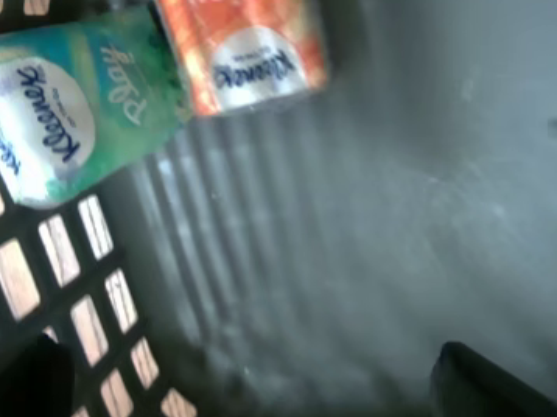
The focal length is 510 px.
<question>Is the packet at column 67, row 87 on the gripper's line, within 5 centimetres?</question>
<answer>no</answer>
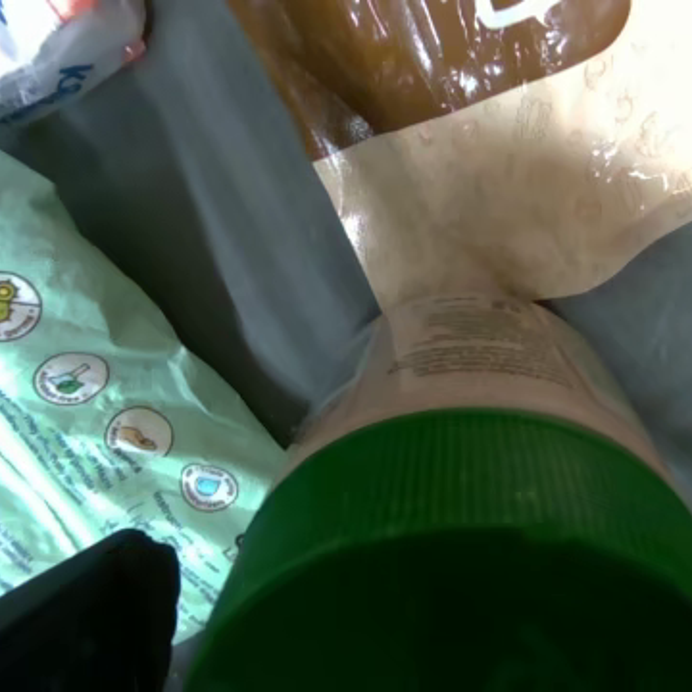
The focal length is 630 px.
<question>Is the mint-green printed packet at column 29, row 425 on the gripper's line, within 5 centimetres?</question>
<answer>no</answer>
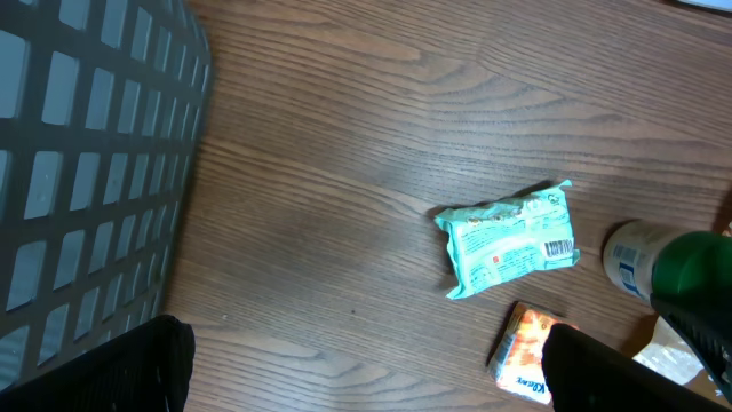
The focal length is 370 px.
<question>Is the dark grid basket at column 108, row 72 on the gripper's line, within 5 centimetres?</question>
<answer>no</answer>
